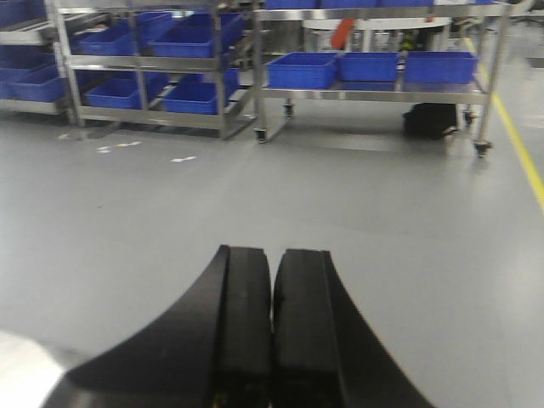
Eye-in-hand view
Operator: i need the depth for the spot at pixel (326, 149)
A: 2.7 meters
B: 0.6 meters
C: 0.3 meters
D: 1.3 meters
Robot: A
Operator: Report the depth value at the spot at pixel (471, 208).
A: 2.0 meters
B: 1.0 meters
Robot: A
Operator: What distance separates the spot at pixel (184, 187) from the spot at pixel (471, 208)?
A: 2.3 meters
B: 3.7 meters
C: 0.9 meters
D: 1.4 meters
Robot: D
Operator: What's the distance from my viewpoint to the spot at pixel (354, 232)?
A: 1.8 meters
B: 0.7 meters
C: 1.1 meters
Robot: A
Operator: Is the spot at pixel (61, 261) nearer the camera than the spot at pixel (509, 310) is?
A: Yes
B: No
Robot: B
